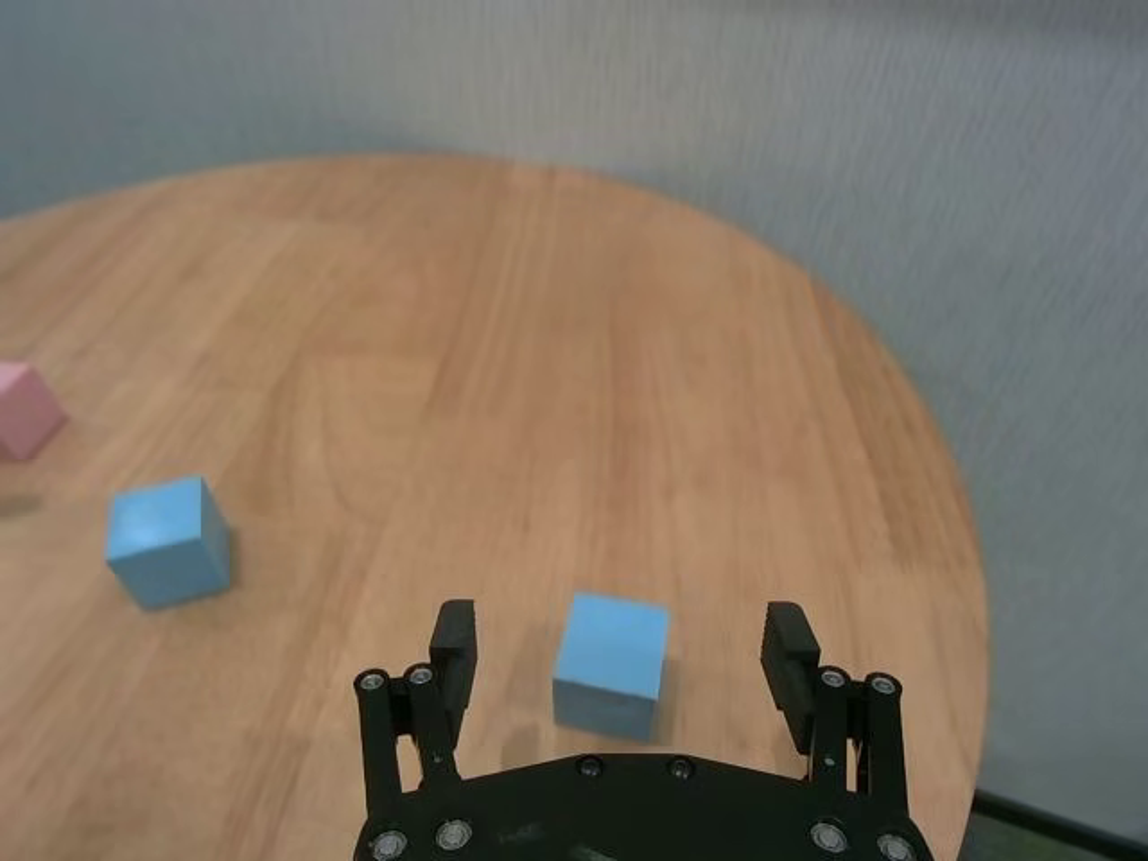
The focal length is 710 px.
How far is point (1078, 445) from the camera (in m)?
0.53
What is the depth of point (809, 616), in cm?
24.9
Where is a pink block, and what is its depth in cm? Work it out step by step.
Position in the image: (29, 411)
Edge pixels: (33, 368), (33, 454)
Apparent size = 454 - 368 = 86 px
Actual size: about 3.7 cm
Depth = focal length * actual size / apparent size = 710 * 3.7 / 86 = 30.5 cm
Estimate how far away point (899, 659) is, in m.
0.24
